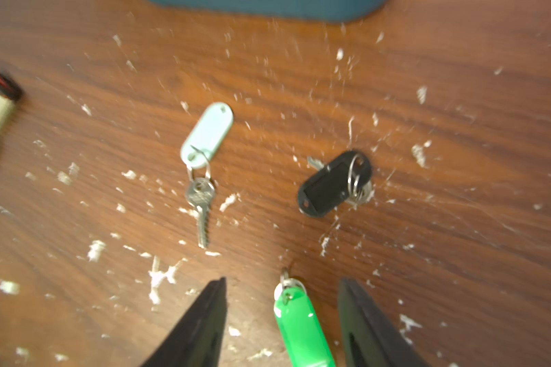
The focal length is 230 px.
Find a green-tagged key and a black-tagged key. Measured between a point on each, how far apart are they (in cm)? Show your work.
Green-tagged key: pixel (302, 334), depth ≈ 12.5 cm
Black-tagged key: pixel (325, 189), depth ≈ 14.1 cm
Difference in the image plane ≈ 7.3 cm
Depth difference = 14.1 − 12.5 = 1.6 cm
Total distance = √(difference in the image plane² + depth difference²) = √(7.3² + 1.6²) = 7.5 cm
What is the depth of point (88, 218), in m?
0.184
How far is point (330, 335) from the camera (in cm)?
12.6
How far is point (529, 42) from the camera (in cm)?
13.9
